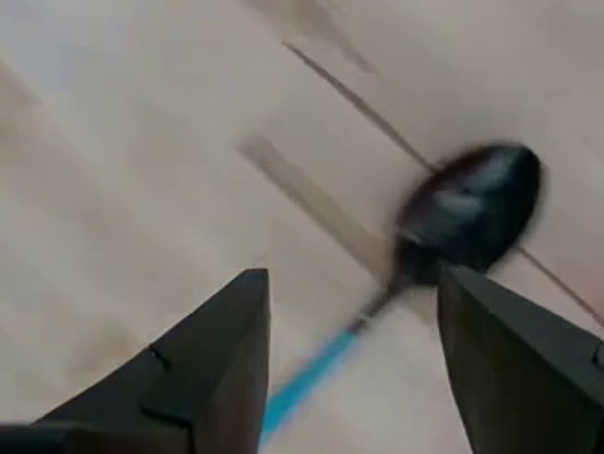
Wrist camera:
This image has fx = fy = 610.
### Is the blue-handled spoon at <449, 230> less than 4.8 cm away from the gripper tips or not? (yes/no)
No.

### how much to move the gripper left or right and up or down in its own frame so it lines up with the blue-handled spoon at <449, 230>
Right by 3.8 cm; down by 2.9 cm.

